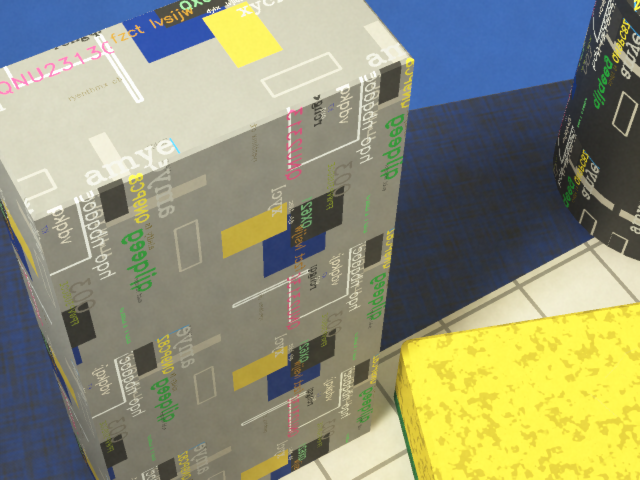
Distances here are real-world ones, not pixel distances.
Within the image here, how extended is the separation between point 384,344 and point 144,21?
19.3 cm

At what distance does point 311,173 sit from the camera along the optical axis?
10.73 inches

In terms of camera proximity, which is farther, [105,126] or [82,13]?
[82,13]

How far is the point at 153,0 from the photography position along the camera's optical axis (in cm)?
158.6

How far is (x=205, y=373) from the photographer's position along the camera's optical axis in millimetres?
317

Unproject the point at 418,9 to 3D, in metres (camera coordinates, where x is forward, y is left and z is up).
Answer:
(1.586, -0.128, 0.299)

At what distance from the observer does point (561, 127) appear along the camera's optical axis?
45.4cm

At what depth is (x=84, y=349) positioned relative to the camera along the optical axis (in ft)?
0.91

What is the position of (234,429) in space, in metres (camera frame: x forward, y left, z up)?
(0.351, 0.025, -0.054)

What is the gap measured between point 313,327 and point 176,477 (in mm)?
66

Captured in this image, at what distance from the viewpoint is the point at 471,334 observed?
1.275ft

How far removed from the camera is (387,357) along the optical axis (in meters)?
0.42

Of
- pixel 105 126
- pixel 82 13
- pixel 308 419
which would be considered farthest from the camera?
pixel 82 13

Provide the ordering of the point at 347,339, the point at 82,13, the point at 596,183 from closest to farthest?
the point at 347,339 → the point at 596,183 → the point at 82,13

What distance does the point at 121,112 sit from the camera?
0.25 m

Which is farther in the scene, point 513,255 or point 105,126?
point 513,255

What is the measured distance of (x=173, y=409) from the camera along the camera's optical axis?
322 mm

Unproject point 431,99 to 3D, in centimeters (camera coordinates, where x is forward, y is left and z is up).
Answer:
(149.8, -13.6, 17.2)

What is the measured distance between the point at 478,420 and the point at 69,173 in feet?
0.58

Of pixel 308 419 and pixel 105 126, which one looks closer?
pixel 105 126

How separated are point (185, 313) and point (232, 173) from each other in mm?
47

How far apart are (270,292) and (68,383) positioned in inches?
2.52

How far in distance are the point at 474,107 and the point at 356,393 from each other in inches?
6.29
